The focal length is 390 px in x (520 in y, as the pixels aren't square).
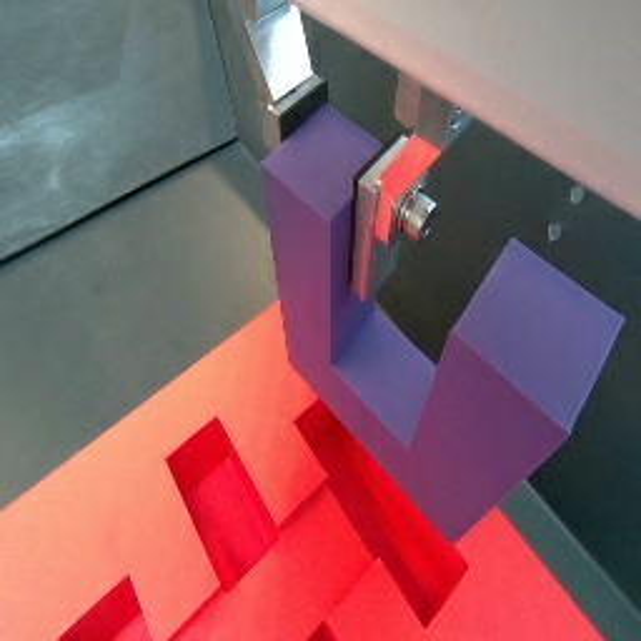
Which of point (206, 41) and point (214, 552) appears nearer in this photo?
point (214, 552)

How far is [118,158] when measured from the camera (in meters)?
0.393

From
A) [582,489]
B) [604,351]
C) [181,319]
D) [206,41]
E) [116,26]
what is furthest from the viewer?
[206,41]

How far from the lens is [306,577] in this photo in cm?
20.0

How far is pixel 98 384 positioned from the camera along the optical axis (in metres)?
0.300

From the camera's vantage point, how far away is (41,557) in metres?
0.193

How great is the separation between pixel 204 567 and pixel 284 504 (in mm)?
46

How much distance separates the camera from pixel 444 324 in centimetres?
29.7

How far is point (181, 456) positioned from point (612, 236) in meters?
0.255

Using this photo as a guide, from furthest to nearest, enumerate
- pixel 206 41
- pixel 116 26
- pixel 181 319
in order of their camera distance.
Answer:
pixel 206 41, pixel 116 26, pixel 181 319

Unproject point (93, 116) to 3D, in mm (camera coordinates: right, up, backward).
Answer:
(-217, 151, -383)

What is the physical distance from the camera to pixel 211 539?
241 millimetres

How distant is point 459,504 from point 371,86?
9.15 inches

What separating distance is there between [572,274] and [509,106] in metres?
0.200

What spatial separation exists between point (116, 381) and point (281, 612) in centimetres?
18.9

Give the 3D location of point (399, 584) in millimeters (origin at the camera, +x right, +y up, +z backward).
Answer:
(51, -118, -231)

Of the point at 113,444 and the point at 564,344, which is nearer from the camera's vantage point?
the point at 564,344

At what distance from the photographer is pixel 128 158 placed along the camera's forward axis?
397mm

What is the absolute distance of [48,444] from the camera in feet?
0.906

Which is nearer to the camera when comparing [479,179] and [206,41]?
[479,179]

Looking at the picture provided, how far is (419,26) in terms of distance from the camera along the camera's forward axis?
71 mm

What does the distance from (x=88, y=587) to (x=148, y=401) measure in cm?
7.7

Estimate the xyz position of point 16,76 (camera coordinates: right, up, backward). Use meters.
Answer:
(-0.273, 0.168, -0.356)
